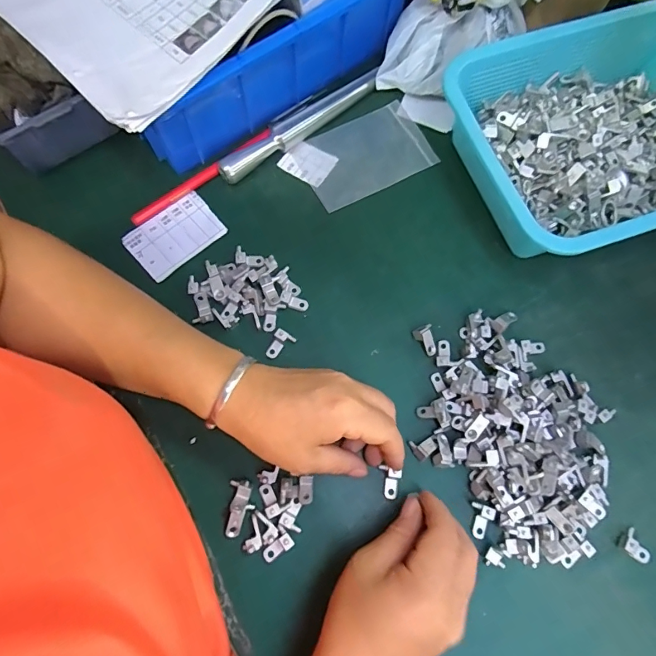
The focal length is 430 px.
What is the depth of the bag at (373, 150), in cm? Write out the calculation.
Endpoints: (313, 190), (425, 138)
Actual size ~ 11.8 cm
Size in pixels = sqrt((425 - 313)**2 + (190 - 138)**2) = 123 px
Depth = focal length * actual size / size in pixels = 430 * 11.8 / 123 = 41.3 cm
